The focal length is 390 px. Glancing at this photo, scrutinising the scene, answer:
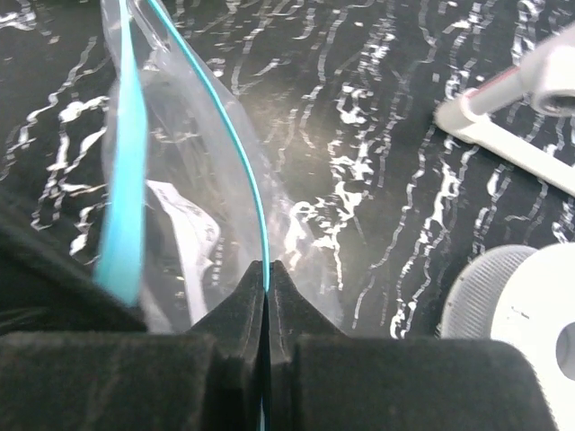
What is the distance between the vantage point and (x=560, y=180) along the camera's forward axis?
444mm

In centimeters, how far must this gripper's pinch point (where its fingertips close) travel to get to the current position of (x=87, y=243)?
22.7

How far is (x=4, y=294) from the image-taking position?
7.7 cm

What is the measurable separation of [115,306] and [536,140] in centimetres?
51.1

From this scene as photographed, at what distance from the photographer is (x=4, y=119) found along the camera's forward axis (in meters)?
0.304

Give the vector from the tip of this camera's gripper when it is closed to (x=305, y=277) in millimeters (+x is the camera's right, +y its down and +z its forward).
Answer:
(24, 37, 216)

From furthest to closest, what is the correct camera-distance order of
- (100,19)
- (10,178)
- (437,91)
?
(437,91) > (100,19) > (10,178)

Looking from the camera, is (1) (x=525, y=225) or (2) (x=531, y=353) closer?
(2) (x=531, y=353)

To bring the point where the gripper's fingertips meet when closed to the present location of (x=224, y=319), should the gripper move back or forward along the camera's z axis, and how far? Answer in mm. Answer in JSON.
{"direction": "back", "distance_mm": 60}

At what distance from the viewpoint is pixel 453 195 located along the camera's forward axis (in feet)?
1.388

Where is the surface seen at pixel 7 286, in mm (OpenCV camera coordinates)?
(-58, 15, 77)

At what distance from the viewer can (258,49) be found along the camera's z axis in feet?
1.230

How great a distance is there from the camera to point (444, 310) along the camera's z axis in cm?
40.4

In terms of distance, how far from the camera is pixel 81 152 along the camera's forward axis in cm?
31.9

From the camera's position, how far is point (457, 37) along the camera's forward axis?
17.62 inches

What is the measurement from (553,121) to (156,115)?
45.6 centimetres

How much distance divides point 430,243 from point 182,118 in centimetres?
27.4

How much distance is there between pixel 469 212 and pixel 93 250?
375mm

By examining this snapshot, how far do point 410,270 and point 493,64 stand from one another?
26.5 cm

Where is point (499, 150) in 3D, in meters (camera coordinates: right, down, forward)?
(0.227, -0.070, 0.427)

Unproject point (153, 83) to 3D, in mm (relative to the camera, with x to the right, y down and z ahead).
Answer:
(-116, -113, 331)

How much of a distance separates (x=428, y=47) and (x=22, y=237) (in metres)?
0.456

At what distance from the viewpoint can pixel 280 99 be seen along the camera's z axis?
0.377m

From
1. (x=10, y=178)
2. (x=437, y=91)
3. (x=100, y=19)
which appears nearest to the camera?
(x=10, y=178)

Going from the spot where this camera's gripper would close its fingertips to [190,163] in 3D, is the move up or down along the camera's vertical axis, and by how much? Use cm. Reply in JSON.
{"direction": "up", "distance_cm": 6.4}

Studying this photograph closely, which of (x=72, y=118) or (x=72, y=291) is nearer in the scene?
(x=72, y=291)

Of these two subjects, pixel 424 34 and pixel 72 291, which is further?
pixel 424 34
